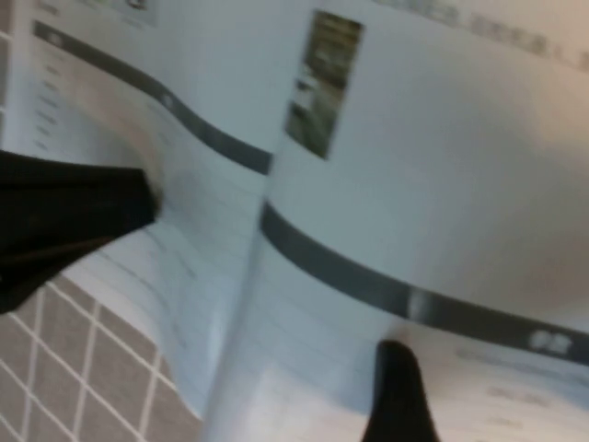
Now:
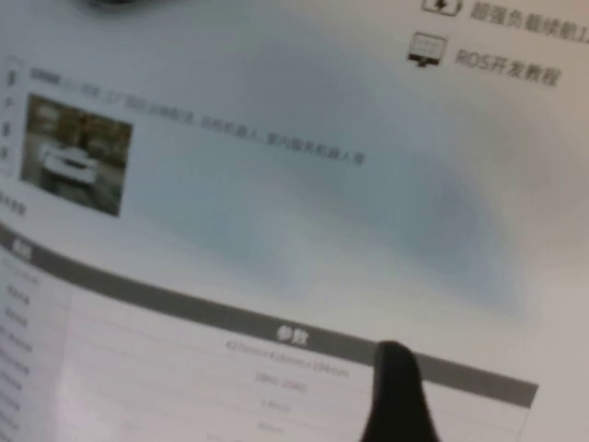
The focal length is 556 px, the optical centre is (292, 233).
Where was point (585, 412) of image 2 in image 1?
out of view
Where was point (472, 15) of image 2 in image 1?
out of view
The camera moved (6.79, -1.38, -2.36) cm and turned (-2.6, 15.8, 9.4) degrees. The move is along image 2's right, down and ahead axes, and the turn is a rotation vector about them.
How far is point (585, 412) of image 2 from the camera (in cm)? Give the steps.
Same point in image 1: out of view, so can't triangulate
Depth: about 15.5 cm
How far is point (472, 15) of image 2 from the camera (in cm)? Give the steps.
Same point in image 1: out of view, so can't triangulate
Depth: about 14.0 cm
